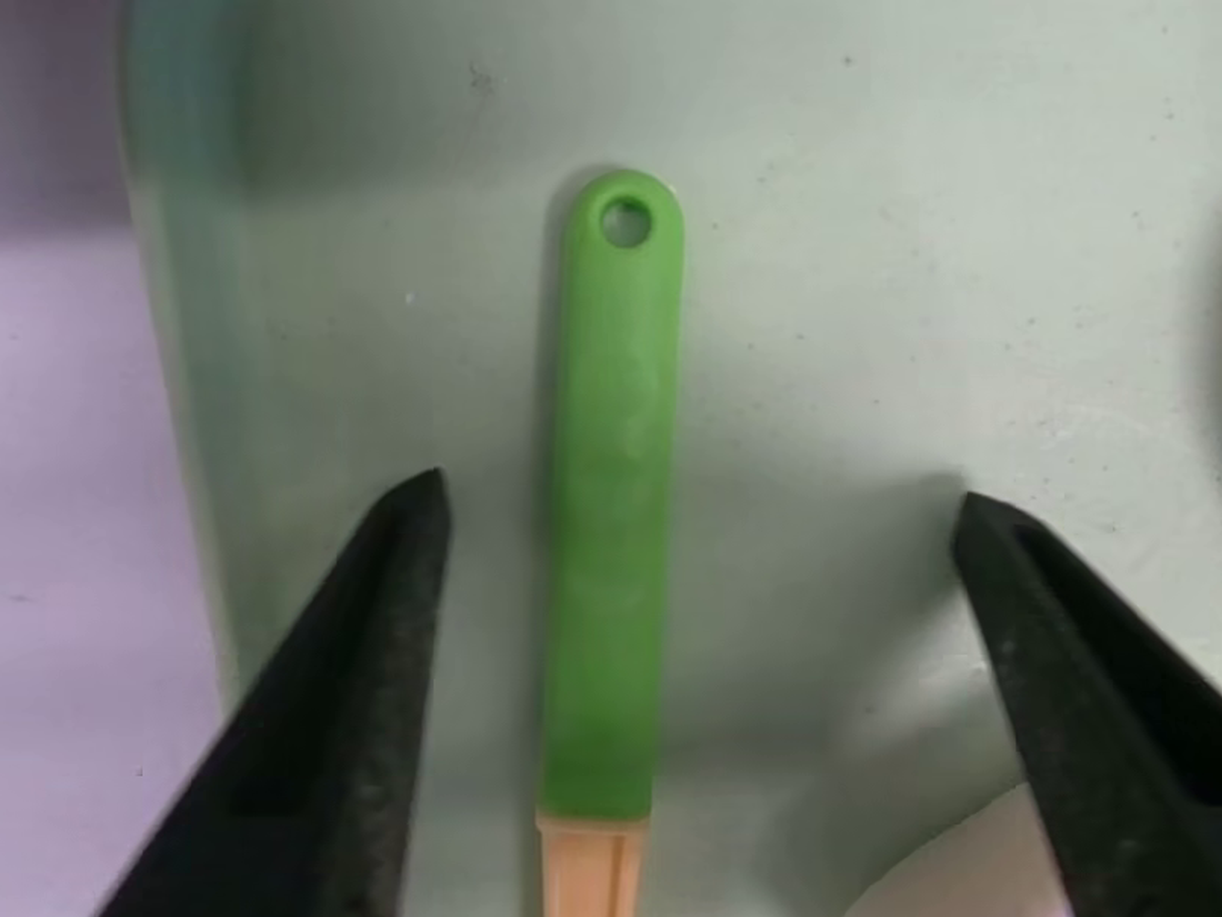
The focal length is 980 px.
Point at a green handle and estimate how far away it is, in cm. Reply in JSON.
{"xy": [617, 278], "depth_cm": 11.8}
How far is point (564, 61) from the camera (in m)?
0.120
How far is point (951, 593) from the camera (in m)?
0.131
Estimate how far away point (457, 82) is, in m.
0.120
